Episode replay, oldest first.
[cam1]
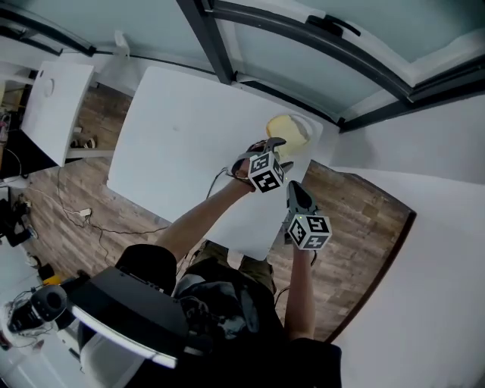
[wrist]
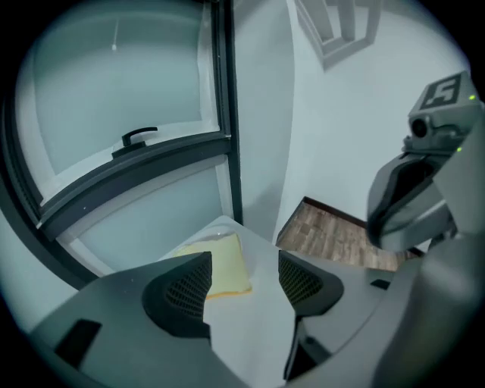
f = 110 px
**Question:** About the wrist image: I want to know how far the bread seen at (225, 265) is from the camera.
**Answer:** ~7.6 inches

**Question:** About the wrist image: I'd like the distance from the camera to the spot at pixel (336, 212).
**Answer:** ~48.4 inches

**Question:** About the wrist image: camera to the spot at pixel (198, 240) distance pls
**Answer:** ~9.5 inches

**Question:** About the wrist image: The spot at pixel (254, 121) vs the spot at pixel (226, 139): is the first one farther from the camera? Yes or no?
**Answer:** no

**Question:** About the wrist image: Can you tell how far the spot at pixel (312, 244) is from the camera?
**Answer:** ~39.1 inches

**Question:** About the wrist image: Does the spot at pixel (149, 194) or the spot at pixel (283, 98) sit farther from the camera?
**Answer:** the spot at pixel (149, 194)

